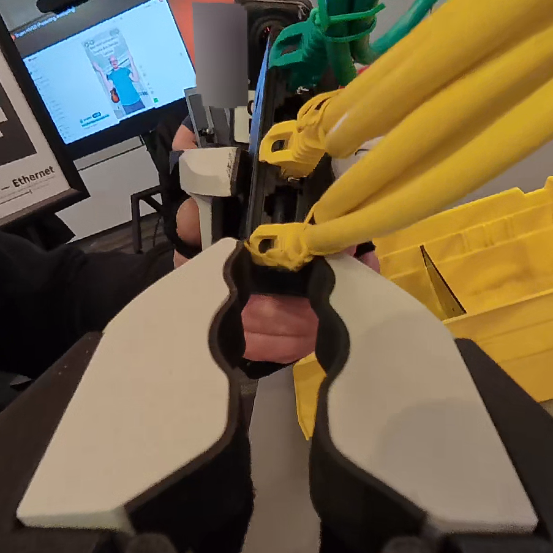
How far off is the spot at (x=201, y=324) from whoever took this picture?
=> Depth: 3.7 inches.
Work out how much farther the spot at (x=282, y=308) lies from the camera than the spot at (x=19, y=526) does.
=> Around 7.2 inches deeper.
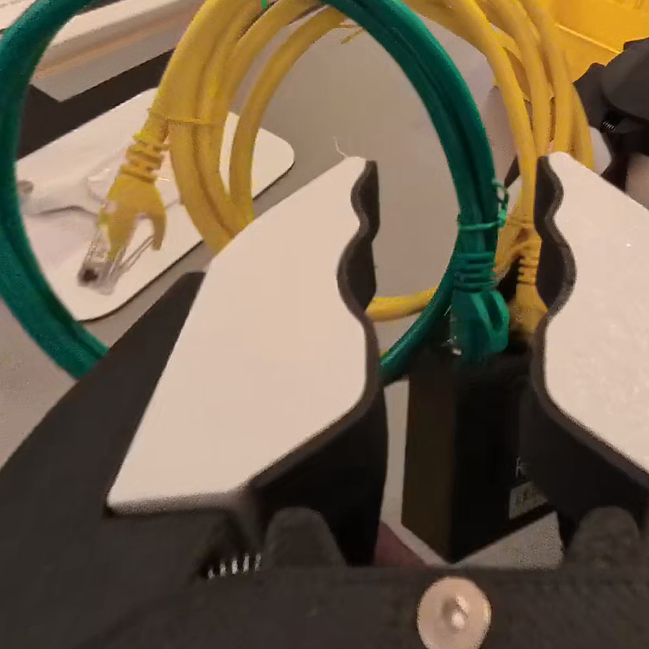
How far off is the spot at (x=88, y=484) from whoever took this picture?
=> Depth: 2.9 inches.
